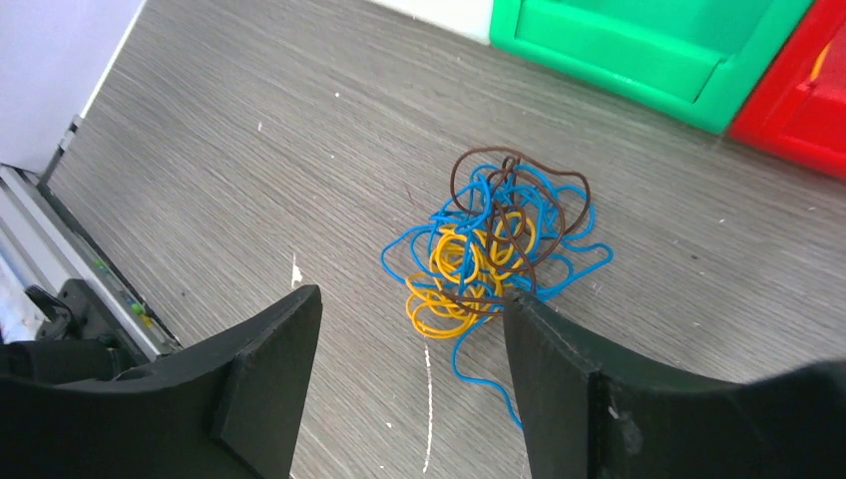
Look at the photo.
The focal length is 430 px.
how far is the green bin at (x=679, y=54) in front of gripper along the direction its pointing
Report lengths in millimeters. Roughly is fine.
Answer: about 91 millimetres
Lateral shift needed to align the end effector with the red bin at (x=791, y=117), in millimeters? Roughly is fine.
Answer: 143 millimetres right
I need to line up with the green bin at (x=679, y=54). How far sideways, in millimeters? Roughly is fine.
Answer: 111 millimetres right
